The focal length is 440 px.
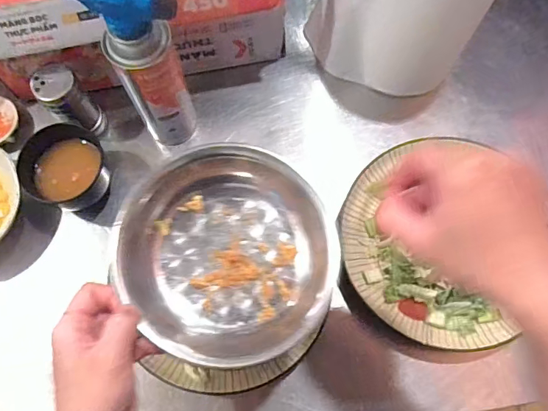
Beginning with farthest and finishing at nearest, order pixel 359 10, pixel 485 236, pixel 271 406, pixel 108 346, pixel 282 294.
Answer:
pixel 359 10 > pixel 271 406 > pixel 282 294 > pixel 108 346 > pixel 485 236

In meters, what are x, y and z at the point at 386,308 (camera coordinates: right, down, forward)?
(0.124, 0.116, 0.483)

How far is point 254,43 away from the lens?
0.579m

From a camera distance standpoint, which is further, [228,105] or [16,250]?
[228,105]

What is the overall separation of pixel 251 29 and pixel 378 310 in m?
0.369

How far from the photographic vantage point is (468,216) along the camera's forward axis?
266 millimetres

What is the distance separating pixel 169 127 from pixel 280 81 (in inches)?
6.60

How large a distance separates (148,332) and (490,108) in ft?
1.693

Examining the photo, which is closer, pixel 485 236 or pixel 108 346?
pixel 485 236

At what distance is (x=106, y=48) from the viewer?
0.436m

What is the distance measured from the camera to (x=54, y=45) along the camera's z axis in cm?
48.8

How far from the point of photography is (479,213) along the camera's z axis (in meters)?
0.263

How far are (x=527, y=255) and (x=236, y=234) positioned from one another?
21.5 cm

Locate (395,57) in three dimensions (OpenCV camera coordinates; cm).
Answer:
(14.7, -17.7, 56.3)

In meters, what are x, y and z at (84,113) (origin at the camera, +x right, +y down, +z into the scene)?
(-0.230, -0.109, 0.543)

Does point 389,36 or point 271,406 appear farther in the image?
point 389,36

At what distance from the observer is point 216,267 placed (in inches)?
14.54

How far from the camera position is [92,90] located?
1.933 feet

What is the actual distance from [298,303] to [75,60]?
0.423 meters

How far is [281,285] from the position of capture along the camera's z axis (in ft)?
1.204

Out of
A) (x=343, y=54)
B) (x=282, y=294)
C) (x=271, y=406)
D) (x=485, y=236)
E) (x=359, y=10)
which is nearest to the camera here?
(x=485, y=236)

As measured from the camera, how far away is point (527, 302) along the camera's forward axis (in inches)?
10.17

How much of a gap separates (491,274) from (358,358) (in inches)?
10.42
